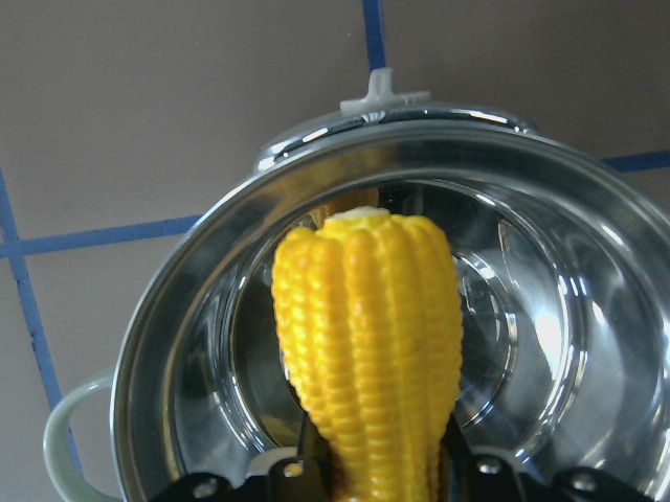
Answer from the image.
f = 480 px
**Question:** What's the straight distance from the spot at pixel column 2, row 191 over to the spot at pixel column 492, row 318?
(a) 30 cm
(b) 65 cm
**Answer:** a

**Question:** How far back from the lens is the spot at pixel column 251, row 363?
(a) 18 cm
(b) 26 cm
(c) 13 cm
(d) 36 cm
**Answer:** b

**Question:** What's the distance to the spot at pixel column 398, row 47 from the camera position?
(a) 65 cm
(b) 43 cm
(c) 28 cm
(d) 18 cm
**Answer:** c

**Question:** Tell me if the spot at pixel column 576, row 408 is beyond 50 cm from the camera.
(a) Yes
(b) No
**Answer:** b

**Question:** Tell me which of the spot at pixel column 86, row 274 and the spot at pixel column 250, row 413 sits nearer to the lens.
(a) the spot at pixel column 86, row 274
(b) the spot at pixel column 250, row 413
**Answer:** b

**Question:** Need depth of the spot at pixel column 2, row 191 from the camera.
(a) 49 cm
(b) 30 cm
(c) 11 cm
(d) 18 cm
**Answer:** b

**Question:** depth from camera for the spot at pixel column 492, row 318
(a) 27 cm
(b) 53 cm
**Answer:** a

